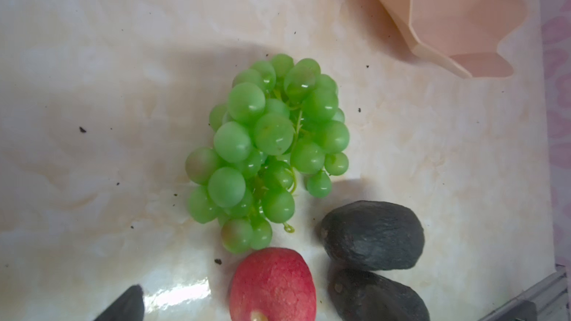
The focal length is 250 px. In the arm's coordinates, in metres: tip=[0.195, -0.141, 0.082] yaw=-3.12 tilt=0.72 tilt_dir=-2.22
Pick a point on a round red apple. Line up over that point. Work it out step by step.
Round red apple: pixel (272, 300)
Where the gripper would land: (194, 251)
Gap right in the image ≈ 0.032 m
Gap up in the image ≈ -0.019 m
Image right, in the arm's axes = (cos(yaw), sin(yaw)) = (cos(-3.12), sin(-3.12)) = (-1.000, -0.022)
Image up, in the arm's axes = (-sin(yaw), cos(yaw)) = (0.022, -1.000)
Move = gap right × image right + gap up × image up = 0.032 × (-1.000, -0.022) + (-0.019) × (0.022, -1.000) = (-0.032, 0.018) m
New position = tip + move = (0.195, -0.141) + (-0.032, 0.018) = (0.163, -0.123) m
Distance to move = √((-0.032)² + 0.018²) = 0.037 m
Lined up already (within 0.02 m)? 0.037 ≥ 0.02, so no
